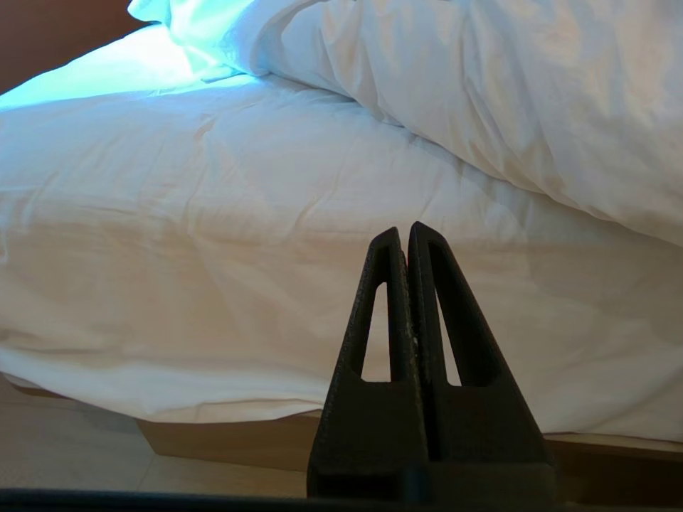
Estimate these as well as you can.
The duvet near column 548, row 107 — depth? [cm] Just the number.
29.6
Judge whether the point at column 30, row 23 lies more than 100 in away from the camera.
Nope
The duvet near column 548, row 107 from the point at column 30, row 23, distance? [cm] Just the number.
183.0
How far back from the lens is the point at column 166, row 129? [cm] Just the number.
48.2
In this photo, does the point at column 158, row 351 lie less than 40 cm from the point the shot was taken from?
Nope
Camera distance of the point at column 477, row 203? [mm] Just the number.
380
